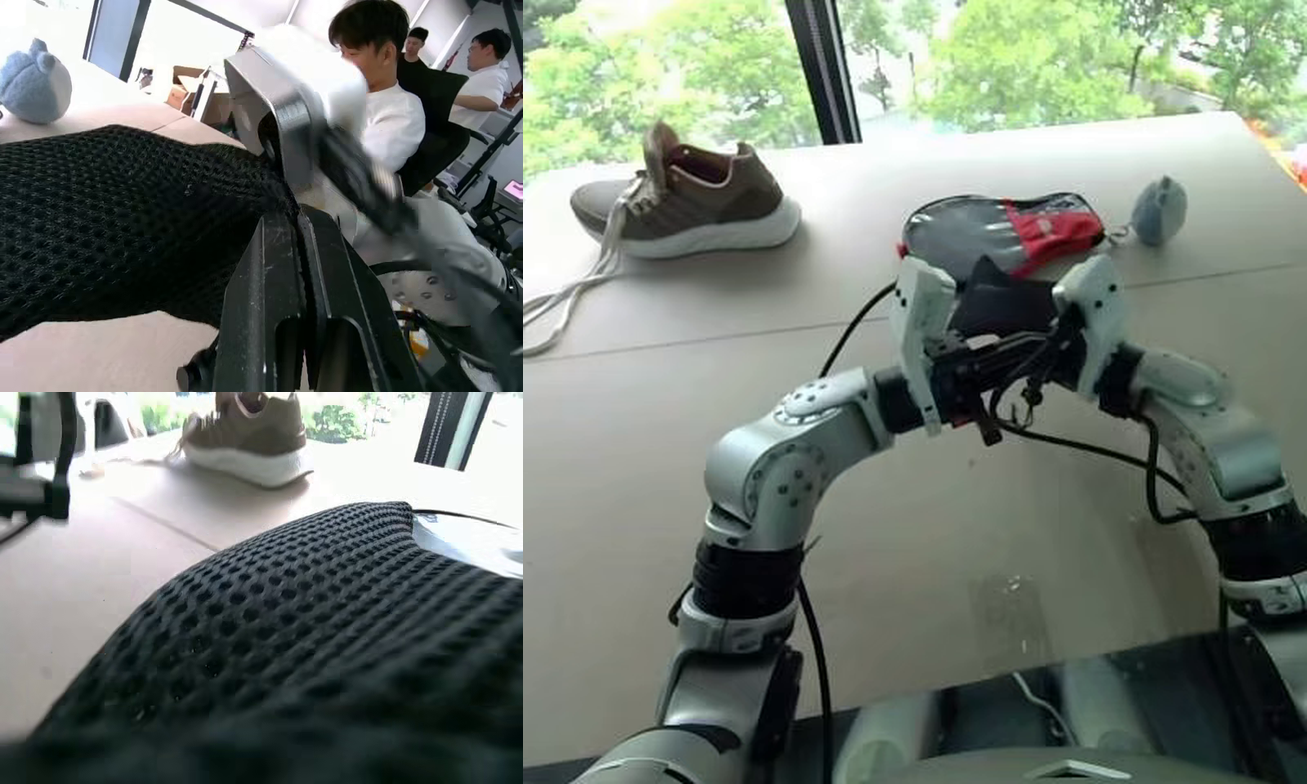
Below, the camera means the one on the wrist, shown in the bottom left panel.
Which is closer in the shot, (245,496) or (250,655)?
(250,655)

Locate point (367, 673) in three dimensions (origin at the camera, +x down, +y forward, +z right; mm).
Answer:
(16, 64, 21)

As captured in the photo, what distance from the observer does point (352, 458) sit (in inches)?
20.19

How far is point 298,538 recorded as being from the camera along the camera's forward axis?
108 millimetres

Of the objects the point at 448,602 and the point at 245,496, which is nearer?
the point at 448,602

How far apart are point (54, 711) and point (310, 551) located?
7.9 cm

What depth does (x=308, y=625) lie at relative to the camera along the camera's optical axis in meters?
0.08

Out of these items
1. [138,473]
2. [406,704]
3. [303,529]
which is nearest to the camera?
[406,704]

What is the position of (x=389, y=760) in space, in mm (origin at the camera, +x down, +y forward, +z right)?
(30, 56, 23)

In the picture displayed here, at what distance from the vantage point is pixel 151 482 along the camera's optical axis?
1.662 ft

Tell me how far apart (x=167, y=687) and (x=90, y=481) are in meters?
0.58

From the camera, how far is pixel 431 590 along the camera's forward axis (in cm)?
8.5

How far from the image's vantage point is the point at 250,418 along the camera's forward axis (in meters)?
0.40

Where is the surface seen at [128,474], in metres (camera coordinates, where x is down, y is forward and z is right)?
(-0.200, 0.548, -0.225)

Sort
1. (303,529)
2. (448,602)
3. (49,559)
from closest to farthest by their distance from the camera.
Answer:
(448,602) → (303,529) → (49,559)

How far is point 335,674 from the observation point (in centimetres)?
6.5

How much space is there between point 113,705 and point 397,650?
0.194ft

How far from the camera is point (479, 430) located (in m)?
0.67

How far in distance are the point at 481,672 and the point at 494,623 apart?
1.4 centimetres

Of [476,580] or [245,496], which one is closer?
[476,580]

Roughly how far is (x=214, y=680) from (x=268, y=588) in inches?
1.15

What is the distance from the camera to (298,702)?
0.199ft
